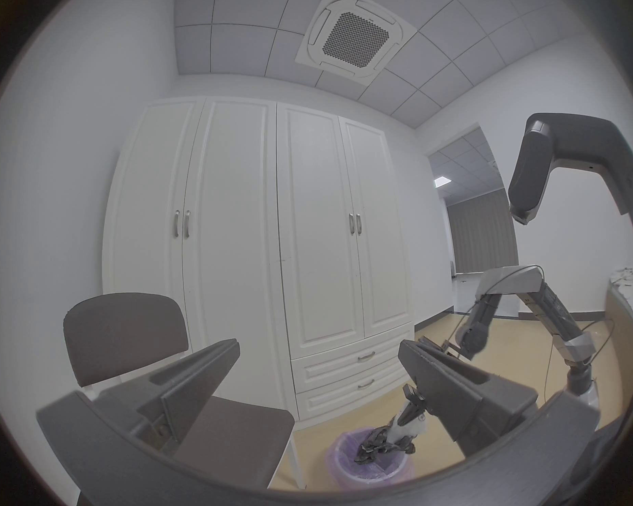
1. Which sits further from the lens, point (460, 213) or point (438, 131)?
point (460, 213)
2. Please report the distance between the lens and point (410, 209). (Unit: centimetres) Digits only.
191.3
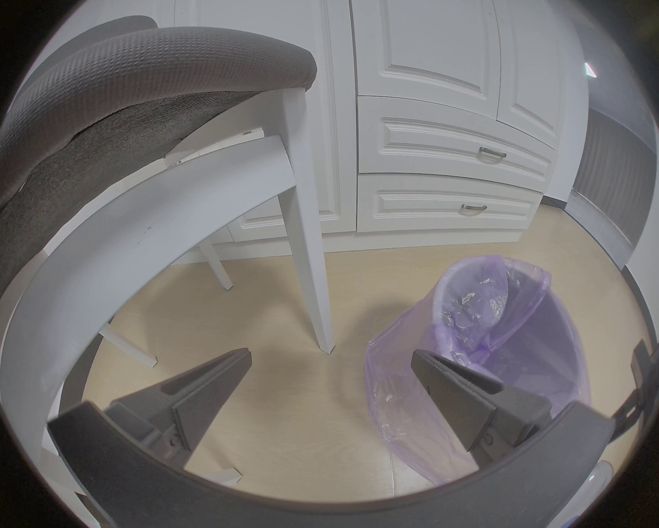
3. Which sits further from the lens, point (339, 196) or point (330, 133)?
point (339, 196)
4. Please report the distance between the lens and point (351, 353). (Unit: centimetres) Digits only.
35.8
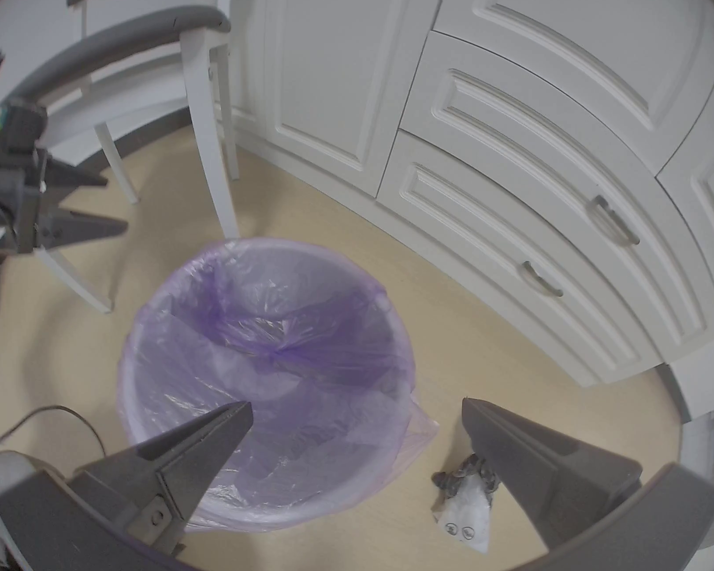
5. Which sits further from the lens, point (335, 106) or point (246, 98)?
point (246, 98)
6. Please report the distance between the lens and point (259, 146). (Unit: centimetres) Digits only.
64.4
